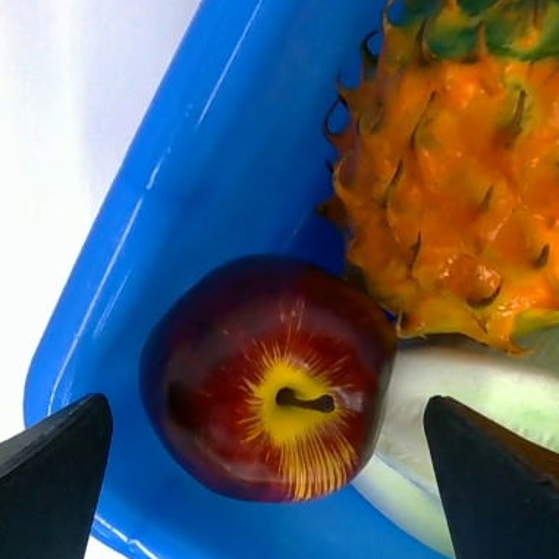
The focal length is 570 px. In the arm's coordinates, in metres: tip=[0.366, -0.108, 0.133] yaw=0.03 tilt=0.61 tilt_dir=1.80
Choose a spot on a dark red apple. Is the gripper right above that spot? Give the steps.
Dark red apple: pixel (266, 367)
Where the gripper would land: (272, 412)
Error right in the image ≈ -0.002 m
Error up in the image ≈ 0.012 m
Image right, in the arm's axes = (cos(yaw), sin(yaw)) = (cos(0.03), sin(0.03)) = (1.000, 0.030)
Image up, in the arm's axes = (-sin(yaw), cos(yaw)) = (-0.030, 1.000)
Move = error right · image right + error up · image up = -0.002 · (1.000, 0.030) + 0.012 · (-0.030, 1.000) = (-0.002, 0.012) m
Goal = tip + move = (0.366, -0.108) + (-0.002, 0.012) = (0.364, -0.096) m
Distance to move = √((-0.002)² + 0.012²) = 0.012 m
Lined up (within 0.02 m)? 0.012 < 0.02, so yes
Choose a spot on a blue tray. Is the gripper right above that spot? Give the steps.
Blue tray: pixel (220, 181)
Where the gripper would land: (272, 412)
Error right in the image ≈ -0.016 m
Error up in the image ≈ 0.059 m
Image right, in the arm's axes = (cos(yaw), sin(yaw)) = (cos(0.03), sin(0.03)) = (1.000, 0.030)
Image up, in the arm's axes = (-sin(yaw), cos(yaw)) = (-0.030, 1.000)
Move = error right · image right + error up · image up = -0.016 · (1.000, 0.030) + 0.059 · (-0.030, 1.000) = (-0.018, 0.059) m
Goal = tip + move = (0.366, -0.108) + (-0.018, 0.059) = (0.348, -0.049) m
Distance to move = √((-0.018)² + 0.059²) = 0.062 m
Lined up (within 0.02 m)? 0.062 ≥ 0.02, so no
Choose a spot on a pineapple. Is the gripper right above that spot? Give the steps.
Pineapple: pixel (498, 176)
Where the gripper would land: (272, 412)
Error right in the image ≈ 0.054 m
Error up in the image ≈ 0.060 m
Image right, in the arm's axes = (cos(yaw), sin(yaw)) = (cos(0.03), sin(0.03)) = (1.000, 0.030)
Image up, in the arm's axes = (-sin(yaw), cos(yaw)) = (-0.030, 1.000)
Move = error right · image right + error up · image up = 0.054 · (1.000, 0.030) + 0.060 · (-0.030, 1.000) = (0.052, 0.062) m
Goal = tip + move = (0.366, -0.108) + (0.052, 0.062) = (0.418, -0.046) m
Distance to move = √(0.052² + 0.062²) = 0.081 m
Lined up (within 0.02 m)? 0.081 ≥ 0.02, so no
